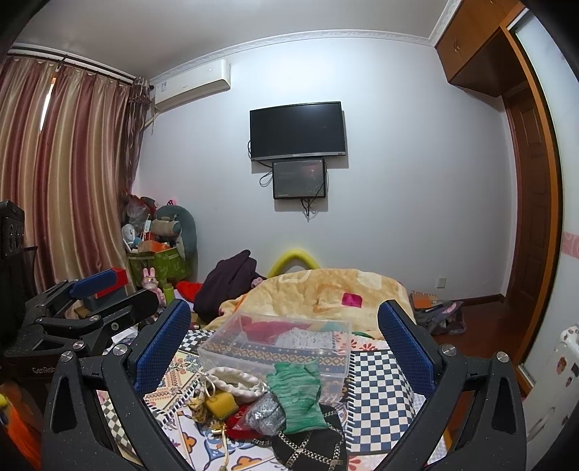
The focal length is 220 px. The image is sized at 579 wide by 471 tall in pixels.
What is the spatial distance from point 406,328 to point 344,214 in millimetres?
1651

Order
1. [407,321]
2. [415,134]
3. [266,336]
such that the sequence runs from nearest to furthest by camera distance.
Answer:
[407,321], [266,336], [415,134]

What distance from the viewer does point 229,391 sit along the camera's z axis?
0.889ft

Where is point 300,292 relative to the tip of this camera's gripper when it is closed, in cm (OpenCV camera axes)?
(7.7, 19.1, 82.9)

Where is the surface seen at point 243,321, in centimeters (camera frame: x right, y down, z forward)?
(-9.1, 18.7, 49.0)

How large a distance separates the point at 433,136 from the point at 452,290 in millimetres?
1339

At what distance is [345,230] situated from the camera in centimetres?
168.3

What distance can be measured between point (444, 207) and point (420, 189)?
27.1 cm

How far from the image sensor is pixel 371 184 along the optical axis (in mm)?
1574

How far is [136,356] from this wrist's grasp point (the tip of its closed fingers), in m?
0.088

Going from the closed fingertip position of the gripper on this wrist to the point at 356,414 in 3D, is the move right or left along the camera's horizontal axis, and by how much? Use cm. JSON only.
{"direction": "right", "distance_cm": 11.4}

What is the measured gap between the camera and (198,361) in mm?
410

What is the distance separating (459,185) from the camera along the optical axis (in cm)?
138.7

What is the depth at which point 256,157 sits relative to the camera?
1.659m

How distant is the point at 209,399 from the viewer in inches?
9.93

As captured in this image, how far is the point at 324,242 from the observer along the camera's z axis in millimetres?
1736

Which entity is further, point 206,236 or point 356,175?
point 206,236

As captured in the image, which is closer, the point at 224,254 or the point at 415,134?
the point at 415,134

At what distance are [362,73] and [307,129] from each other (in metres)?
0.756

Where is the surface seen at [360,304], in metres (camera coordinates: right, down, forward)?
(0.317, 0.260, 0.846)

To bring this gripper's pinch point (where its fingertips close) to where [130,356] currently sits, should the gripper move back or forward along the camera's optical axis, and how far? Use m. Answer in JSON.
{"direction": "back", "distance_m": 0.068}

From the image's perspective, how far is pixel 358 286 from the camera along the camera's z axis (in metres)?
0.920

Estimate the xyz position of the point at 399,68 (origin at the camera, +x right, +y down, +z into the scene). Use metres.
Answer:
(1.005, -1.479, 1.303)

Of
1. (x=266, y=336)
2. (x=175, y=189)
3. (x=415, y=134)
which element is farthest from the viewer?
(x=175, y=189)

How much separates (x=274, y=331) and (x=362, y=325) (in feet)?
1.238

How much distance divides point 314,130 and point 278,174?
0.434 meters

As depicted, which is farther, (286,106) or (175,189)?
(175,189)
